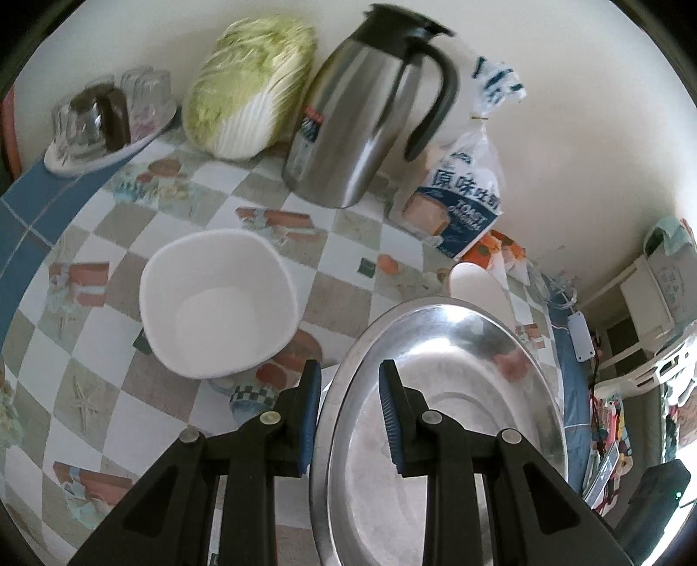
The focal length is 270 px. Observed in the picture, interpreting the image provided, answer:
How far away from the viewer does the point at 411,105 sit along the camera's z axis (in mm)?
248

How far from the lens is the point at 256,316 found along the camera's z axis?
9.12 inches

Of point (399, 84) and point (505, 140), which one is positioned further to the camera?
point (505, 140)

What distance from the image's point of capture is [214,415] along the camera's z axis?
0.179 metres

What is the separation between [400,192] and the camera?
1.146 ft

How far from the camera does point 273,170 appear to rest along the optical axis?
34.2 centimetres

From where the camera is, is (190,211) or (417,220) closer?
(190,211)

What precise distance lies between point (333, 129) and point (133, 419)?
342 millimetres

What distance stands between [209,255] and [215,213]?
10.4cm

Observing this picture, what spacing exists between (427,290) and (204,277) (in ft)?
0.851

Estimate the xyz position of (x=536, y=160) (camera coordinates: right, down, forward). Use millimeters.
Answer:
(343, -252, 347)

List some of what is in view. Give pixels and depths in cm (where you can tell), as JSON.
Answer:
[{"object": "white squarish bowl", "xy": [218, 305], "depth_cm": 22.2}, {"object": "cabbage", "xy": [248, 87], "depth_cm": 20.8}, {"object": "large steel plate", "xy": [458, 414]}, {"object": "steel thermos jug", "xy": [370, 118], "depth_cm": 24.5}, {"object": "toast bag", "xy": [462, 205], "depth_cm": 30.8}]

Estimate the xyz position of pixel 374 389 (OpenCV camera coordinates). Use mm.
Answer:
(16, 52, 148)

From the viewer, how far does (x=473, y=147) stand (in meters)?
0.273

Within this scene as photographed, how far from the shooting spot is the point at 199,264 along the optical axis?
194mm

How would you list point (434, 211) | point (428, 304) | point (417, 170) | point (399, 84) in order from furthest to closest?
1. point (434, 211)
2. point (417, 170)
3. point (399, 84)
4. point (428, 304)

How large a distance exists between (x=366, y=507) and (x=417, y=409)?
0.075 m

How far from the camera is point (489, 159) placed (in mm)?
278
